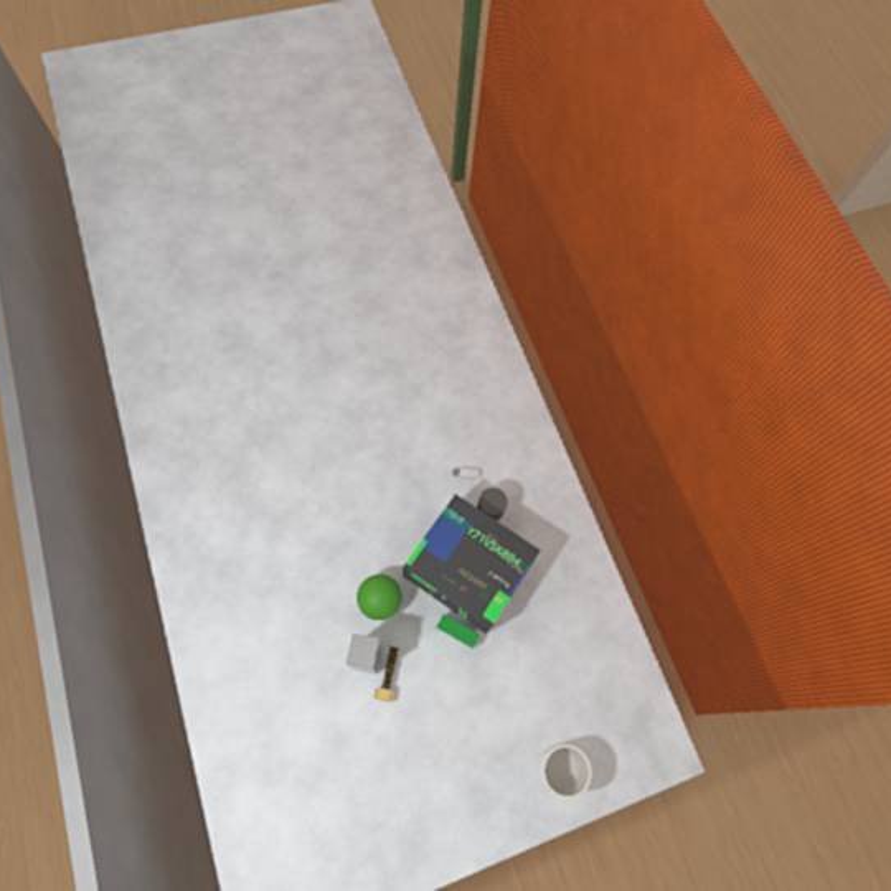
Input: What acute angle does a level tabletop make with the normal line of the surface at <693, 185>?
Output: 0 deg
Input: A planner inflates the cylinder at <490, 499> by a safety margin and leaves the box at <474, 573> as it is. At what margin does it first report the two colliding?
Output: 1 cm
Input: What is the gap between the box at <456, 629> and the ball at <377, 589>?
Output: 6 cm
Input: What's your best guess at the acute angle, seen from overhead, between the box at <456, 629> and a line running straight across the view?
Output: 30 deg
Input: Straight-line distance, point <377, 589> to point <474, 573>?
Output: 14 cm
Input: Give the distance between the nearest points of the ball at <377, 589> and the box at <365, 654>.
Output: 3 cm
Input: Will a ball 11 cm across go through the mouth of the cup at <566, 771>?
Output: nope
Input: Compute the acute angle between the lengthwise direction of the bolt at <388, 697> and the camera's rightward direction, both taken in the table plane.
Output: 79 deg
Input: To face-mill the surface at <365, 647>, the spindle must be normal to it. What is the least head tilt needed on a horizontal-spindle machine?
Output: 90 deg
